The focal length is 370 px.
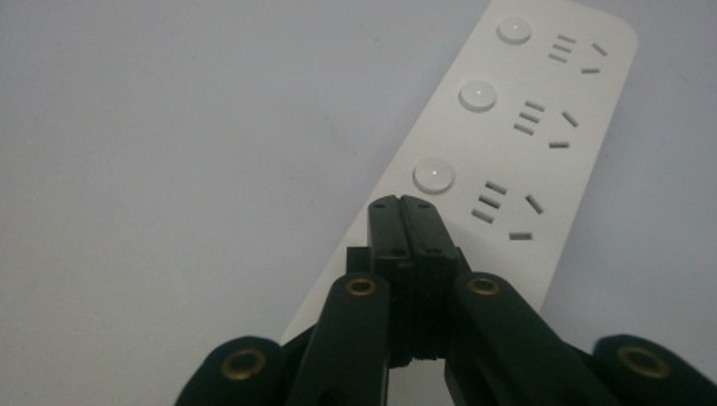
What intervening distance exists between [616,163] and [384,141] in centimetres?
11.3

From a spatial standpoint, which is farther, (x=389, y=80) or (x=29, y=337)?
(x=389, y=80)

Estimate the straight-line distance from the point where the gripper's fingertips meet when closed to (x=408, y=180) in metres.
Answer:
0.038

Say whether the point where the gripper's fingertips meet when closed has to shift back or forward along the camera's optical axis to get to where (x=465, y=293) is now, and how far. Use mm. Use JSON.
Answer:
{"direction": "back", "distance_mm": 44}

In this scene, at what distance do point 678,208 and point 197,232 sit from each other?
0.727ft

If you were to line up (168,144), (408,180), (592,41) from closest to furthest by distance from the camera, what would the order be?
1. (408,180)
2. (592,41)
3. (168,144)

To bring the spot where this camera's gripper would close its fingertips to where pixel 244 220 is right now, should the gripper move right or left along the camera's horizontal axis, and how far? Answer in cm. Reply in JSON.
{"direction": "left", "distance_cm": 6.2}

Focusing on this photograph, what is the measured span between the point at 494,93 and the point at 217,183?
0.135m

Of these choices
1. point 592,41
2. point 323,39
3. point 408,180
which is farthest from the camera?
point 323,39

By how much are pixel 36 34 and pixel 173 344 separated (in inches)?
8.68

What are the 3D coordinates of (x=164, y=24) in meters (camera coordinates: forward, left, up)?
(0.229, 0.121, 0.112)

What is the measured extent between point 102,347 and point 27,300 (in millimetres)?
43

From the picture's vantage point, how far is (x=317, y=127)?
0.633 feet

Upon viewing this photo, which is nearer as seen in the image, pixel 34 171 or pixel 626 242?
pixel 626 242

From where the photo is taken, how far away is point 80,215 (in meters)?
0.175

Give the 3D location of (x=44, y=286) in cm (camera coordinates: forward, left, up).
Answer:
(16.1, 13.8, -3.7)

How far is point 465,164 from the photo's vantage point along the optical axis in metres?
0.146

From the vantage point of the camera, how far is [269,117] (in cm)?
19.7

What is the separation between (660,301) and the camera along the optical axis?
15.0 centimetres

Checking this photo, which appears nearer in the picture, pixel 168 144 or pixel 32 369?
pixel 32 369

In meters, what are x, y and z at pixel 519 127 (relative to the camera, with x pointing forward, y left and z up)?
(0.153, -0.067, 0.031)

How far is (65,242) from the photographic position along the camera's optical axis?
16.9 centimetres

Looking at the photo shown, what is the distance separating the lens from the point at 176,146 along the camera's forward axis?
0.625ft

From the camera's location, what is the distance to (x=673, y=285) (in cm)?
15.3

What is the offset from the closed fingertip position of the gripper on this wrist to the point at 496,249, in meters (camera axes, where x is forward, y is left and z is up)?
(0.018, -0.040, -0.010)

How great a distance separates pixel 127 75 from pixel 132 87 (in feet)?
0.034

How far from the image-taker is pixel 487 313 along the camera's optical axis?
0.063 meters
